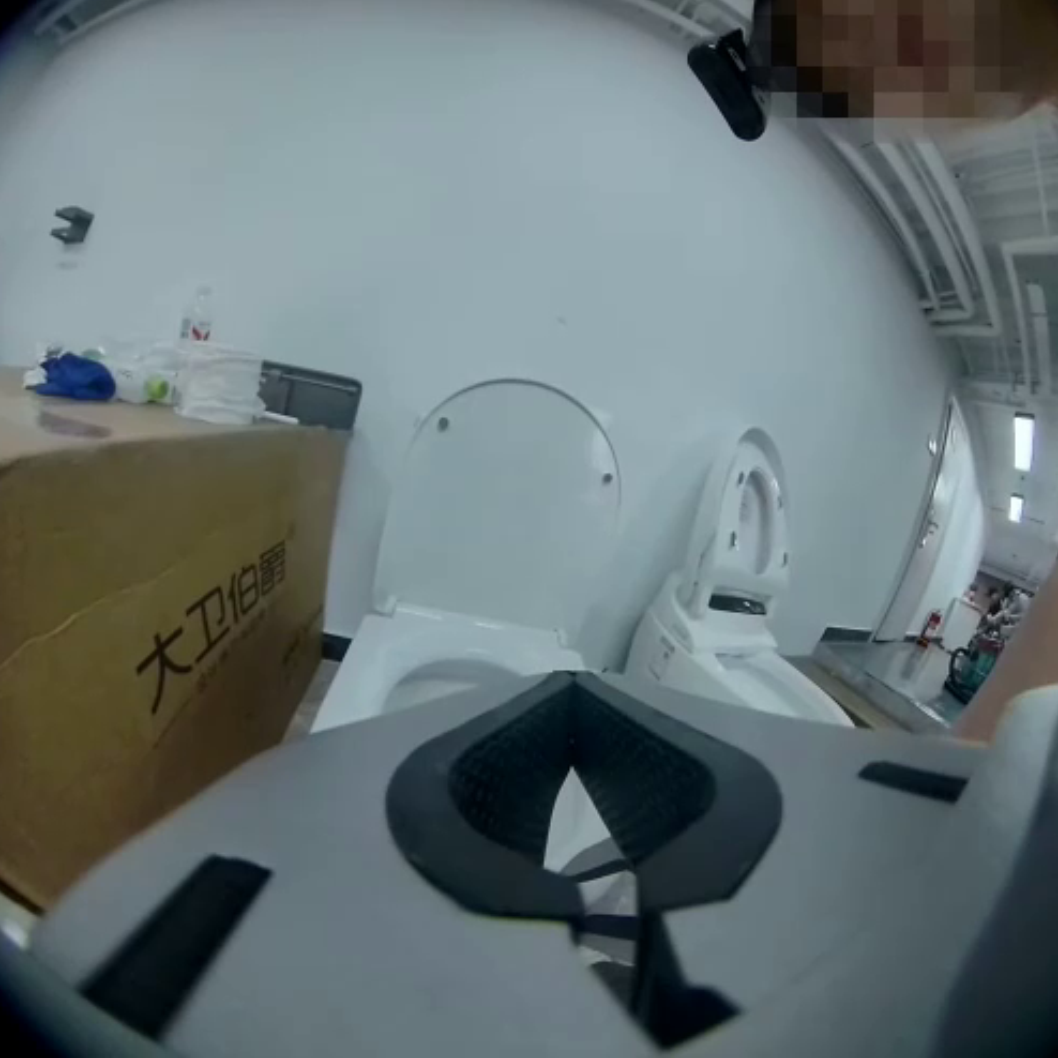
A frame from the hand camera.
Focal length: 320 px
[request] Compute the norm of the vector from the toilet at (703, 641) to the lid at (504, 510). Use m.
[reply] 0.588 meters
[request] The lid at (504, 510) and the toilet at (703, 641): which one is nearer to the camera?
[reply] The lid
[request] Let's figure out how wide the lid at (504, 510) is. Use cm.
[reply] 35.9 centimeters
